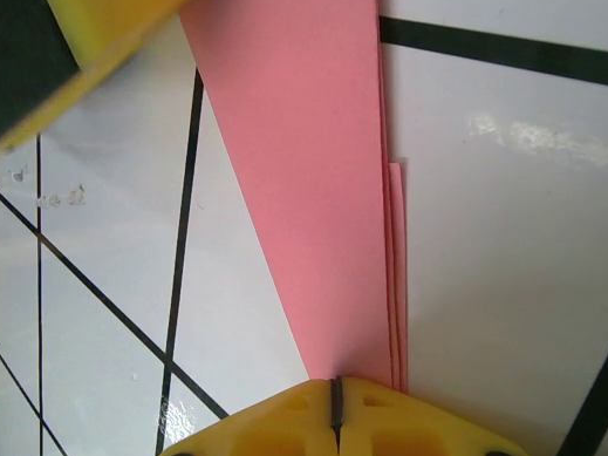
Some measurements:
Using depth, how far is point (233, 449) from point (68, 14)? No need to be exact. 7 cm
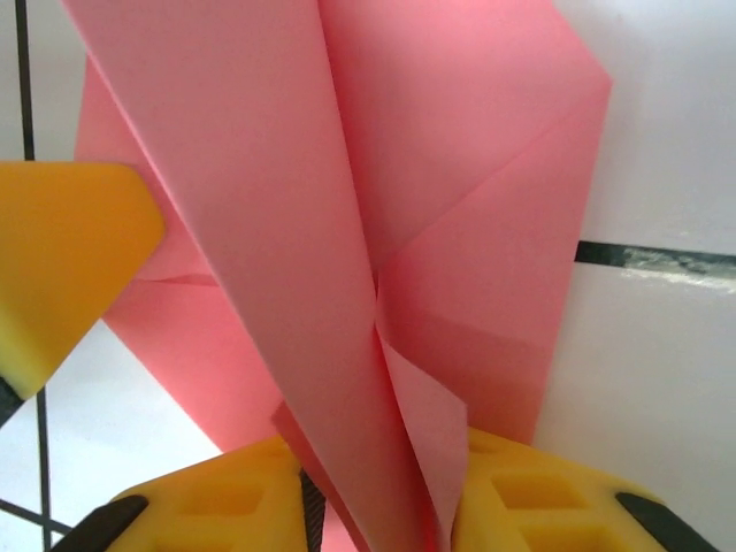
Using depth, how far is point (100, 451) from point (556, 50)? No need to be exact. 15 cm
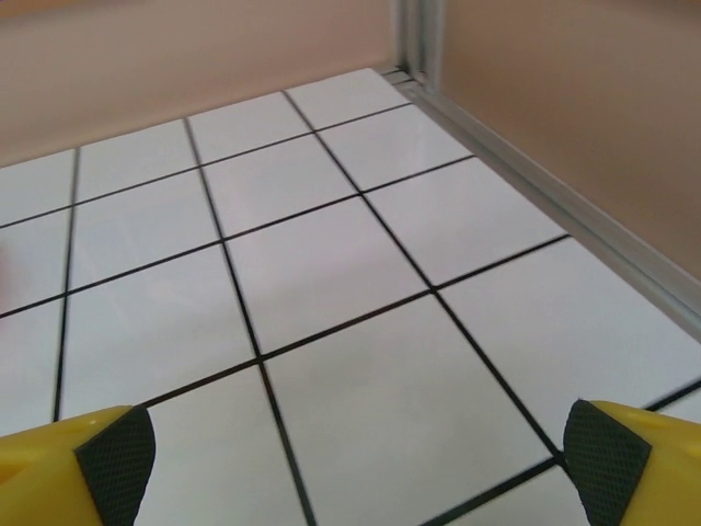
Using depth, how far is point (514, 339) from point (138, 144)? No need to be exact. 36 cm
